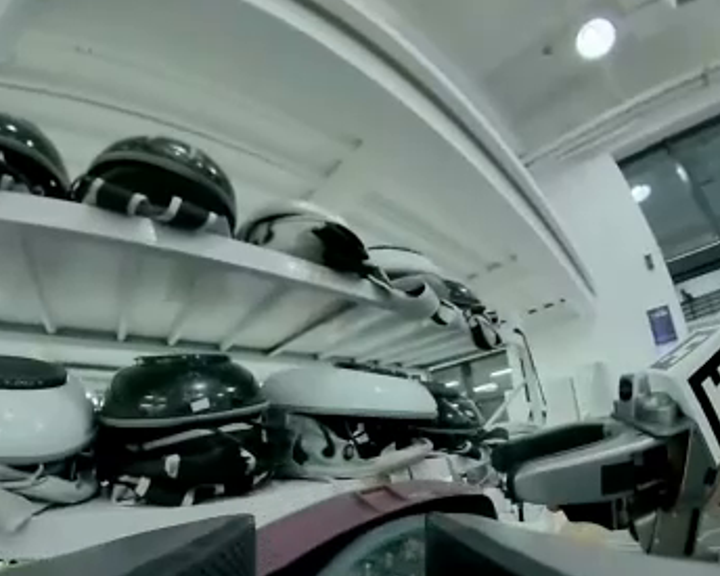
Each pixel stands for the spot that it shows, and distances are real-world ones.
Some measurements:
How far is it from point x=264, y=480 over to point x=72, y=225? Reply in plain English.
I get 0.49m.
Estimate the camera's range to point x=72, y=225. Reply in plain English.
Roughly 0.35m from the viewpoint.
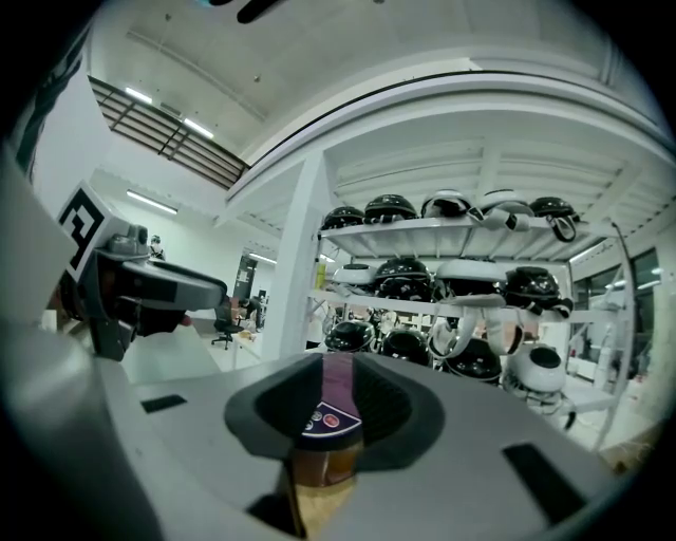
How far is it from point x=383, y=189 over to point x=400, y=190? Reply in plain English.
I get 0.22m.
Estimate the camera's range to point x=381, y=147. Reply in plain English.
Roughly 1.06m from the viewpoint.
